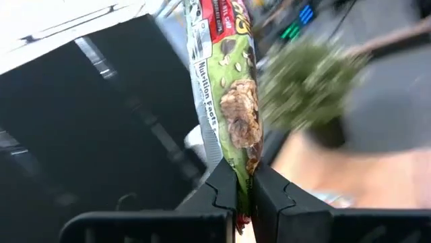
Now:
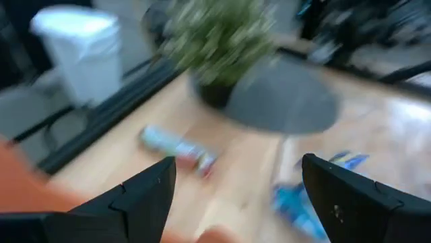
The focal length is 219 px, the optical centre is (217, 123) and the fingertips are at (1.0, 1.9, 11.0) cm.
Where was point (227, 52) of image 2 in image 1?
[311, 94]
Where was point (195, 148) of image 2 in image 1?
[329, 195]
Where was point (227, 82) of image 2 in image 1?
[327, 119]
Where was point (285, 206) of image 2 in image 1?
out of view
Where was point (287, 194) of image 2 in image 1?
out of view
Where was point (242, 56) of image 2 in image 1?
[327, 89]
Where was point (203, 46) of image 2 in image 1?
[285, 103]
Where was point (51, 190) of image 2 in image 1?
out of view
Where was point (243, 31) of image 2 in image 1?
[315, 71]
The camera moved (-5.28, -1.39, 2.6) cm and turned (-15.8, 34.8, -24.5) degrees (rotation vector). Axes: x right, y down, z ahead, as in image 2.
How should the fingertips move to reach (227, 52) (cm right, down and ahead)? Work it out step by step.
In image 1: (311, 94)
Lens distortion: small
Without the rotation = (311, 94) rotated by (15.8, -34.8, 24.5) degrees = (193, 47)
Parallax in x = 193 - 227 = -34 px
Pixels from centre = 193 - 217 = -24 px
Depth = (focal length * move right - pixels from centre * move ahead) / parallax = (219 * (-5.28) - (-24) * 2.6) / (-34) = (-1156.32 - (-62.4)) / (-34) = -1093.92 / (-34) = 32.2 cm
Right of the camera: about 1.6 cm
Down from the camera: about -10.5 cm
From the fingertips = (right, down, depth) - fingertips = (1.6, -10.5, 32.2) - (1.0, 1.9, 11.0) = (0.6, -12.4, 21.2) cm
Between the fingers? no
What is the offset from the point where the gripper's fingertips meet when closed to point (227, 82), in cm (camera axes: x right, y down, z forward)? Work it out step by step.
In image 1: (327, 119)
Lens distortion: small
Without the rotation = (327, 119) rotated by (15.8, -34.8, 24.5) degrees = (195, 76)
Parallax in x = 195 - 227 = -32 px
Pixels from centre = 195 - 217 = -22 px
Depth = (focal length * move right - pixels from centre * move ahead) / parallax = (219 * (-5.28) - (-22) * 2.6) / (-32) = (-1156.32 - (-57.2)) / (-32) = -1099.12 / (-32) = 34.3 cm
Right of the camera: about 1.7 cm
Down from the camera: about -6.6 cm
From the fingertips = (right, down, depth) - fingertips = (1.7, -6.6, 34.3) - (1.0, 1.9, 11.0) = (0.7, -8.5, 23.3) cm
Between the fingers? no
